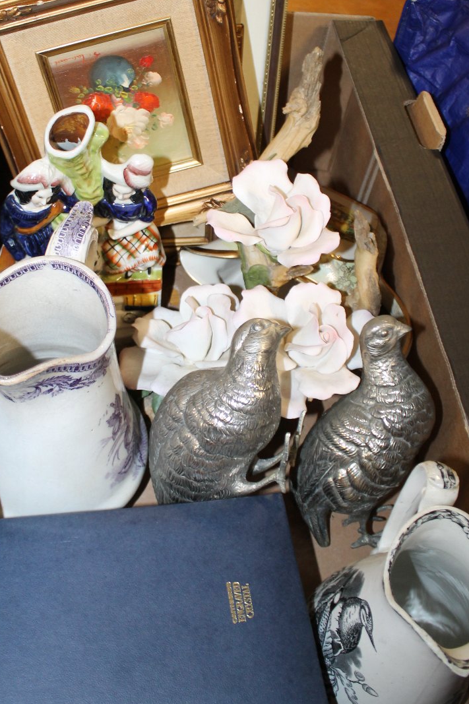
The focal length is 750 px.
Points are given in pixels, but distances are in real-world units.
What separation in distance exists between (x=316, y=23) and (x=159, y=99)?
0.29 metres

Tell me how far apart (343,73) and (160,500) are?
604mm

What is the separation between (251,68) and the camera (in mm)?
943

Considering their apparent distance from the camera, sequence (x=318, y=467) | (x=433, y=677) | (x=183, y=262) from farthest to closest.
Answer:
(x=183, y=262), (x=318, y=467), (x=433, y=677)

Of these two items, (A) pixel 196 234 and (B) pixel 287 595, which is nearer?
(B) pixel 287 595

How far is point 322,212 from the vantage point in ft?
2.22

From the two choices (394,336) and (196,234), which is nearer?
(394,336)

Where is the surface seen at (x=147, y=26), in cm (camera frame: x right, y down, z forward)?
(-10, -36, 81)

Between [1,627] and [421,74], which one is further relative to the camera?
[421,74]

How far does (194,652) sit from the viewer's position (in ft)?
2.00

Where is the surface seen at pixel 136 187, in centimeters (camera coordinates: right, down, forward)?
(-10, -17, 74)

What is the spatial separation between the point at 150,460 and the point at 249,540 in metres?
0.13

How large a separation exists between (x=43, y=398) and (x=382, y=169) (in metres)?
0.48

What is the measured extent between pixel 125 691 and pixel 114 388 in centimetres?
24

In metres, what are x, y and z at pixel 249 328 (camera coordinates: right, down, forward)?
(0.01, -0.02, 0.62)

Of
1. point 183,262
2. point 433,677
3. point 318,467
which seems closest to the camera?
point 433,677

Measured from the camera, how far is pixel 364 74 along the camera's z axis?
3.09ft

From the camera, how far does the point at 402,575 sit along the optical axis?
0.69 meters

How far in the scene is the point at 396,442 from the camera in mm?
675

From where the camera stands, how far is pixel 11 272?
61 cm

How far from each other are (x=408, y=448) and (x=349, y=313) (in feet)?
0.56

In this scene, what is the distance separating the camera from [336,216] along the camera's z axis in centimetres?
89

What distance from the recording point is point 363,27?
3.23ft
